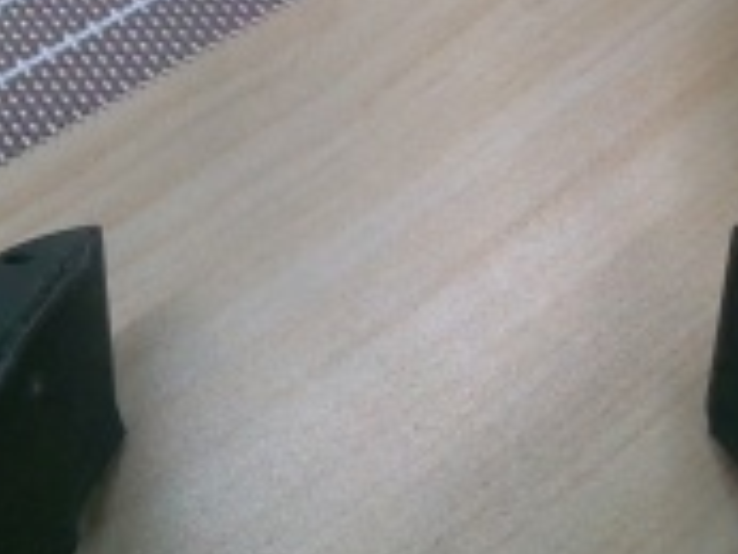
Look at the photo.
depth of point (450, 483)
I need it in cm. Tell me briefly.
Maybe 10.4 cm.
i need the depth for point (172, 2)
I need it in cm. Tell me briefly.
13.3 cm, roughly.
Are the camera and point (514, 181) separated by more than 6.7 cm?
Yes
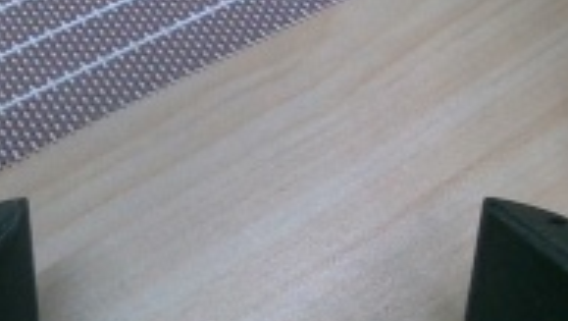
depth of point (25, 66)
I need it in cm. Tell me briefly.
Maybe 12.7 cm.
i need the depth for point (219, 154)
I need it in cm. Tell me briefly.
12.2 cm, roughly.
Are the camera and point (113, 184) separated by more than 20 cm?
No
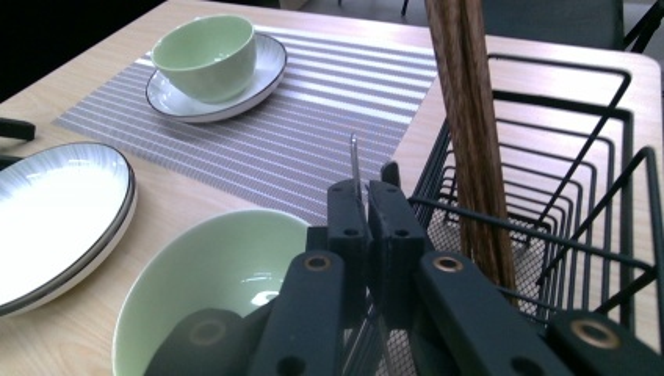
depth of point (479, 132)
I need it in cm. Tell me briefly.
Maybe 17.8 cm.
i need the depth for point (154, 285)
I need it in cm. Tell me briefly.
19.9 cm, roughly.
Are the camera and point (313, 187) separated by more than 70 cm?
No
